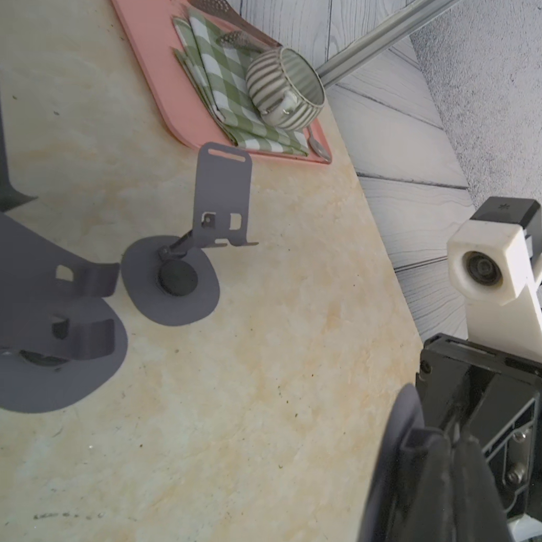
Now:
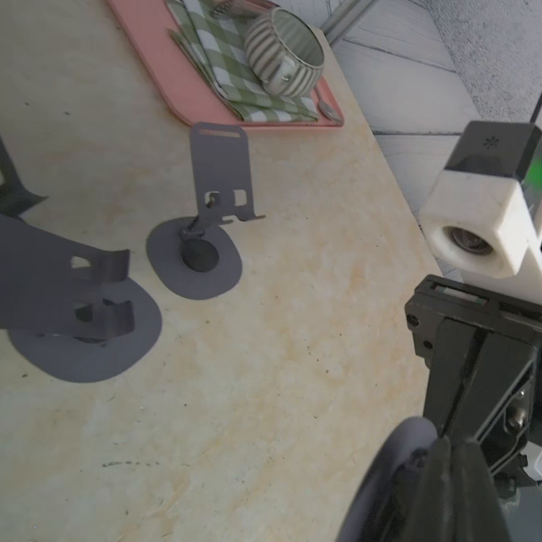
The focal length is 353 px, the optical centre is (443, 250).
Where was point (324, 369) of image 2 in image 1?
[293, 413]
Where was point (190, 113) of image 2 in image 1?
[185, 131]
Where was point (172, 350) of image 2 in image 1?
[134, 381]
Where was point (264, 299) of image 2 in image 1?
[239, 331]
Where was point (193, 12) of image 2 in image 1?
[200, 37]
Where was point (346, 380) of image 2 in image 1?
[314, 426]
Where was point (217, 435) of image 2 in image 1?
[172, 484]
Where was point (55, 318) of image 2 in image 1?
[30, 331]
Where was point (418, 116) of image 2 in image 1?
[402, 164]
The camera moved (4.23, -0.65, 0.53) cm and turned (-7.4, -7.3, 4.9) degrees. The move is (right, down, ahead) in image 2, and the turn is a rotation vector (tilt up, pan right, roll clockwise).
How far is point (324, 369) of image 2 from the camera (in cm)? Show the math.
In image 1: (293, 413)
Lens distortion: small, but non-square pixels can throw off triangulation
Depth by eye ~ 44.0 cm
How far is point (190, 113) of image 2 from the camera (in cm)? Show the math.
In image 1: (185, 131)
Lens distortion: small, but non-square pixels can throw off triangulation
Depth by eye ~ 40.3 cm
